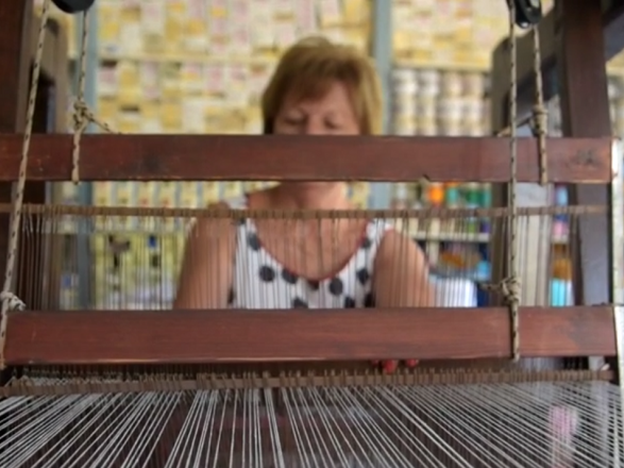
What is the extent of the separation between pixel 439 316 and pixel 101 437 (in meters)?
0.31

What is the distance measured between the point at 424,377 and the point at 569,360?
0.19 m

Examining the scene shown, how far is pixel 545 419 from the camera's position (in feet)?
1.93

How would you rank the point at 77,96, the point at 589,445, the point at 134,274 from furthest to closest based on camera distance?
the point at 134,274, the point at 77,96, the point at 589,445

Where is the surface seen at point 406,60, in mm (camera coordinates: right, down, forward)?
(389, -716, 2820)

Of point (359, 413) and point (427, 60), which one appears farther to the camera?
point (427, 60)

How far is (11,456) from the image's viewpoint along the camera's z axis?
517 mm

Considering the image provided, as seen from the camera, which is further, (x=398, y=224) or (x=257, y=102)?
(x=257, y=102)

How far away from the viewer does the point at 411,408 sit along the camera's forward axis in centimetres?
63

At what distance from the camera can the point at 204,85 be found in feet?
9.06

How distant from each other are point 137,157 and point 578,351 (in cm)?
44

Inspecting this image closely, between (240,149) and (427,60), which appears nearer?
(240,149)

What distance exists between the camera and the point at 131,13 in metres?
2.69

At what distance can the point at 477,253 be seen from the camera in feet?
3.11

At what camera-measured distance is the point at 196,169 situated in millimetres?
628

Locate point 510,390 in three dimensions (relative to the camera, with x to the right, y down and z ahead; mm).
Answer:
(191, 150, 660)

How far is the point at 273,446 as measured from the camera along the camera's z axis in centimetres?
56

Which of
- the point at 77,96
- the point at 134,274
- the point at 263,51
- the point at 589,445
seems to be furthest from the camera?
the point at 263,51

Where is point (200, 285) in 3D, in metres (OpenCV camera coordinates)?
(-0.15, 0.07, 0.91)

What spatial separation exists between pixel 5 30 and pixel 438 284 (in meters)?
0.64

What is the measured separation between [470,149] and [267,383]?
287 mm

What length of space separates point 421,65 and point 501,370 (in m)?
2.32

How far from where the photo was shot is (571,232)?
0.74m
